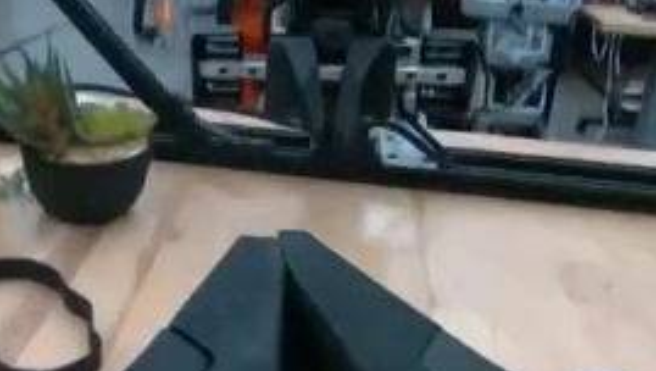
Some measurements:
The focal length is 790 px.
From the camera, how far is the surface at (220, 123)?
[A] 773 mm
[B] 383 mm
[A] 773 mm

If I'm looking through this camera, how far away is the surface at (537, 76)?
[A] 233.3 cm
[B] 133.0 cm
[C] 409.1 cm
[A] 233.3 cm

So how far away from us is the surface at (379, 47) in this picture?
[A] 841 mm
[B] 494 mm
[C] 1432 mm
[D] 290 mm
[B] 494 mm

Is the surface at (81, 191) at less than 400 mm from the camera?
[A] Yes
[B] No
[B] No

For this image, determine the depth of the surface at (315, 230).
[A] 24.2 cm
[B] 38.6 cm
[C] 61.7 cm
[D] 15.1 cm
[C] 61.7 cm

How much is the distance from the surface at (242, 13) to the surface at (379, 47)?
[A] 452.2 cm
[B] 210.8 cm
[B] 210.8 cm

